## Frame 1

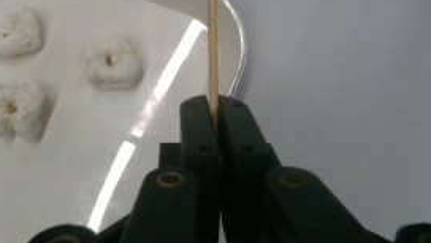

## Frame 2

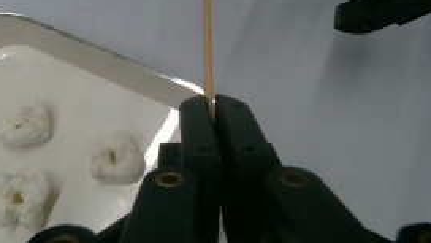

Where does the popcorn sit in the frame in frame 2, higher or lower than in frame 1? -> Lower
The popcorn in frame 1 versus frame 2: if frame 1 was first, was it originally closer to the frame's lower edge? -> No
